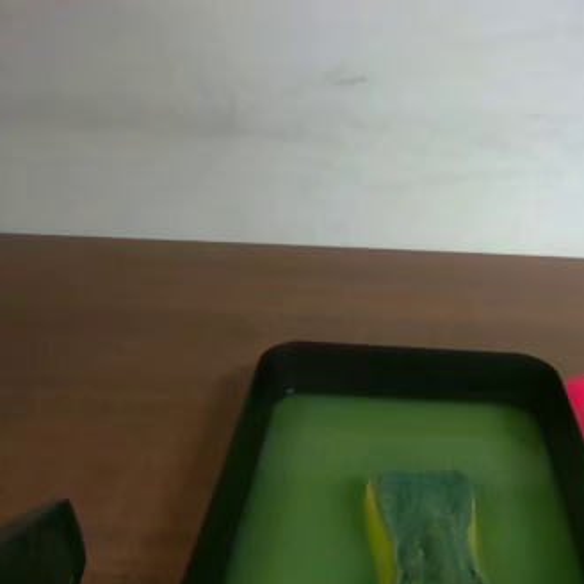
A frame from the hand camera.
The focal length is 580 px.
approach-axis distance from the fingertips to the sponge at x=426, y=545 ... 11.8 centimeters.
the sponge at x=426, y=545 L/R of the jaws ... Right.
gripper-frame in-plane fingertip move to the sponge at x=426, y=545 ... 2.6 centimeters to the right, 13.3 centimeters down.
